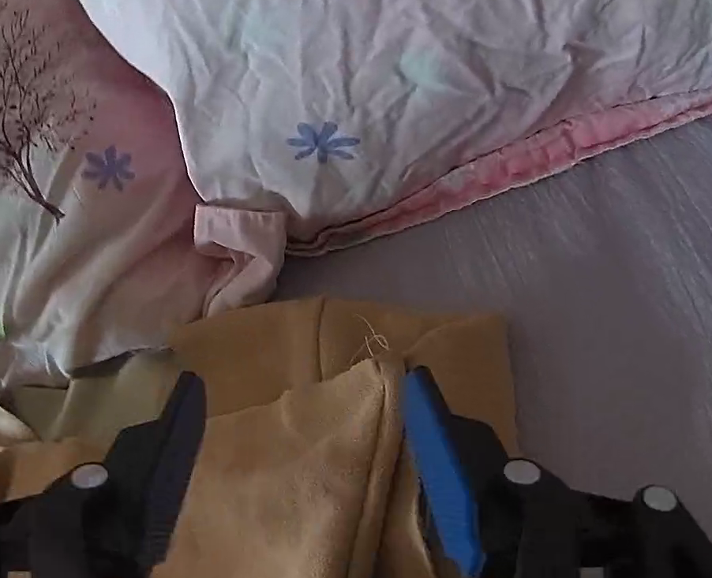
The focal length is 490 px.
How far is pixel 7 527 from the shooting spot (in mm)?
60

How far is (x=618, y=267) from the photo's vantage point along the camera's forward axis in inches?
6.45

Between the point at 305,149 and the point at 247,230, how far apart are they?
56 mm

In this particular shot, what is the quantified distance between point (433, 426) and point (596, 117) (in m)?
0.161

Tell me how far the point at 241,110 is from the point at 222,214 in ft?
0.210

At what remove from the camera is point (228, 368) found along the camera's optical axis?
223 mm

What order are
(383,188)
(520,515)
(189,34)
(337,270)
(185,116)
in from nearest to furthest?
1. (520,515)
2. (189,34)
3. (185,116)
4. (383,188)
5. (337,270)

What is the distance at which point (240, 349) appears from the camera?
0.223m

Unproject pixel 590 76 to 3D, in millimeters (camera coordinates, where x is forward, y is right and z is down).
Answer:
(154, 90, -76)

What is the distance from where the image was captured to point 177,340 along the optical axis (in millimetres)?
249

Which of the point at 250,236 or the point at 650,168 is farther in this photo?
the point at 250,236

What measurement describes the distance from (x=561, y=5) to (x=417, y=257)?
12.4 centimetres

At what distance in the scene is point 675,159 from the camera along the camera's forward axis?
170 mm

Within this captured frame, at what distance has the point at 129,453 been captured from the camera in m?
0.079

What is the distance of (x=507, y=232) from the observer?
0.656 ft

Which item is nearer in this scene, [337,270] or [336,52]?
[336,52]

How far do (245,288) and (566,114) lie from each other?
17.0 centimetres

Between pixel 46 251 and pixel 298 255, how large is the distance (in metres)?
0.141

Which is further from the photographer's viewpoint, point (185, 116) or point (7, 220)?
point (7, 220)

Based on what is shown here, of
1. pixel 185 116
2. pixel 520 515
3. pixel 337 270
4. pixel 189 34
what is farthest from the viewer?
pixel 337 270

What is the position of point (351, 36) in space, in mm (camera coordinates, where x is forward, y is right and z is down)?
(140, 0, -80)

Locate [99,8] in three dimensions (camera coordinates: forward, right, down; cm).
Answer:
(15.4, -10.2, -11.4)

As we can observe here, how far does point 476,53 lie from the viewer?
0.469ft
